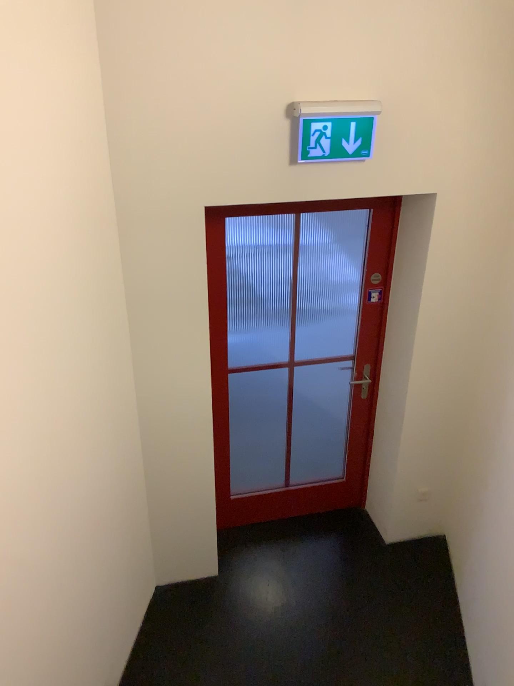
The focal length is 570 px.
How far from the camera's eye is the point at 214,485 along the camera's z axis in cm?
323

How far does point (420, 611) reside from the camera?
3033 mm

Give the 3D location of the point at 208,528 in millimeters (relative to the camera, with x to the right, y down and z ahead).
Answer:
(-256, 1044, 3094)

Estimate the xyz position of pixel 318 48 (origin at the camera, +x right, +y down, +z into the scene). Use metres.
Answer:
(0.24, -1.08, 2.15)

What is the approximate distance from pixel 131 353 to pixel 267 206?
0.88m

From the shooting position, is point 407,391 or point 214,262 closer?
point 214,262

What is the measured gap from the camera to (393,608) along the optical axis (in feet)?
10.0

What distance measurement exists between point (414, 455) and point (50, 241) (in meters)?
2.32

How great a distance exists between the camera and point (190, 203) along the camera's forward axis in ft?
7.55

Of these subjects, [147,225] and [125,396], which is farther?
[125,396]

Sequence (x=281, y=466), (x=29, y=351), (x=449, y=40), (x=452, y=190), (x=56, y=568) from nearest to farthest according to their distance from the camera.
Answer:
(x=29, y=351)
(x=56, y=568)
(x=449, y=40)
(x=452, y=190)
(x=281, y=466)

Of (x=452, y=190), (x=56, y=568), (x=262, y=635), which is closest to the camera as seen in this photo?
(x=56, y=568)

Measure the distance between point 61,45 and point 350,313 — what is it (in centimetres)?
276

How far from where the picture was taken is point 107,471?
2338 millimetres

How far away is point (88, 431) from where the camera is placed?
211 centimetres

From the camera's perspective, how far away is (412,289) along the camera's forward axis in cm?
285

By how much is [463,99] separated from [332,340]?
7.20 ft

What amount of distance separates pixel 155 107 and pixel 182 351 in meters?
1.03

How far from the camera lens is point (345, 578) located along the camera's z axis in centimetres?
323

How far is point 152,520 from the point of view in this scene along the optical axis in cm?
294

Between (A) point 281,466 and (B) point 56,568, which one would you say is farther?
(A) point 281,466

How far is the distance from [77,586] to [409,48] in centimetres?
241

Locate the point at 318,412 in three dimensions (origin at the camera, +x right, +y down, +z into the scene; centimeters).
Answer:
(48, 59, 435)
